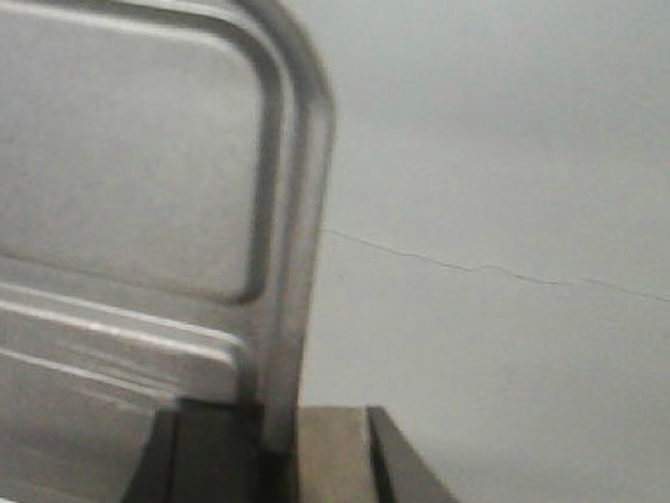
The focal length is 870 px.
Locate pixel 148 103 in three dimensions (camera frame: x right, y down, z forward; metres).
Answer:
(-0.023, -0.019, 0.108)

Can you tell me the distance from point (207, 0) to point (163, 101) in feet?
0.045

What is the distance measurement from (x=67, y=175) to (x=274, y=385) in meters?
0.038

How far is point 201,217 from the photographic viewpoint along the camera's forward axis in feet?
0.363

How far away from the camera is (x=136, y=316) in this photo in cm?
11.6

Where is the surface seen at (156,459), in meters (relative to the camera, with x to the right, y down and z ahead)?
(-0.021, 0.024, 0.100)

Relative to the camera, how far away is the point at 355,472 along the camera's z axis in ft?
0.333

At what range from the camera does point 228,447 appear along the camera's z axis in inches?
4.05

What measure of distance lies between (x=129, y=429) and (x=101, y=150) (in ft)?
0.128

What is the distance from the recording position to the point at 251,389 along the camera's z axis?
113mm

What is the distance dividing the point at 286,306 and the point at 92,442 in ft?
0.122

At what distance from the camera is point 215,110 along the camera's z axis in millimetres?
107

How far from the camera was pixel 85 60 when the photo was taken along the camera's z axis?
107mm

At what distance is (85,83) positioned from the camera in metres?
0.108

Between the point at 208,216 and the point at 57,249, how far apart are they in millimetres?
22

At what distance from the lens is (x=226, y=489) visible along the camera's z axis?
94 millimetres

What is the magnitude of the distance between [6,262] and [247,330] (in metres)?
0.036

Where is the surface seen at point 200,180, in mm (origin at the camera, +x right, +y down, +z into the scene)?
(-17, -9, 109)
